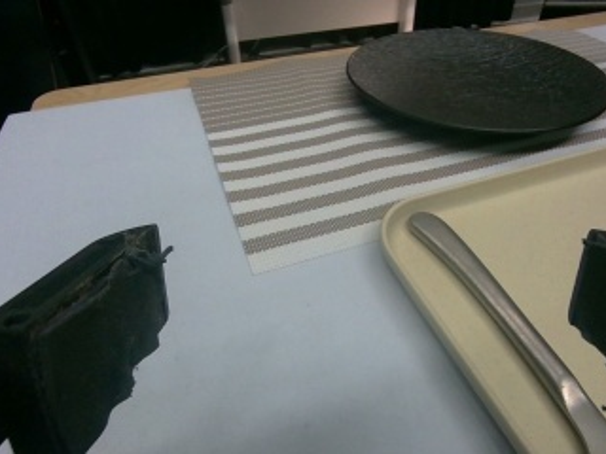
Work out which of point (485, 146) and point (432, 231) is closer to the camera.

I'd say point (432, 231).

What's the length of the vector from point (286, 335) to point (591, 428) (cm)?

It comes to 11.8cm.

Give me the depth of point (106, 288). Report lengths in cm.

Around 6.8cm.

